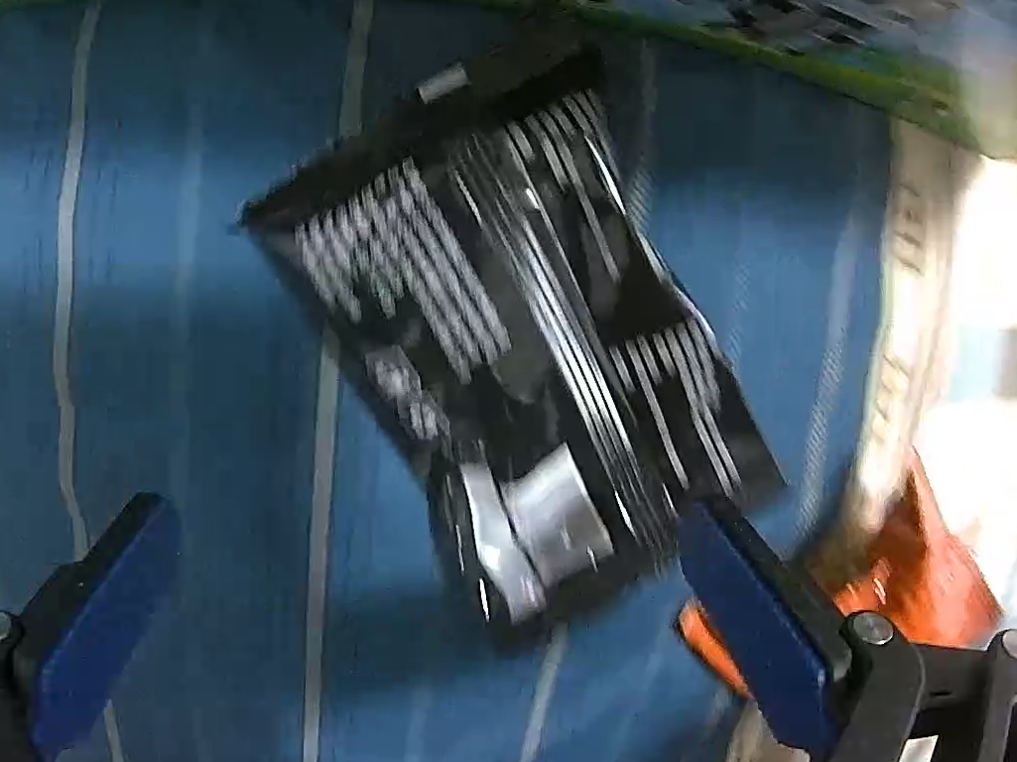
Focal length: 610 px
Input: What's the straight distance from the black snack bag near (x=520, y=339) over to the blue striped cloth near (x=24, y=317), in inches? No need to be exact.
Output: Straight line: 4 inches.
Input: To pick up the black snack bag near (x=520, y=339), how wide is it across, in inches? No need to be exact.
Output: Roughly 3 inches.
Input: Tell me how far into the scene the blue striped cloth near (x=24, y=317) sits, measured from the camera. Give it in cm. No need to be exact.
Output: 11 centimeters from the camera.
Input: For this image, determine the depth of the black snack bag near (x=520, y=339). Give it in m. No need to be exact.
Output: Looks like 0.12 meters.
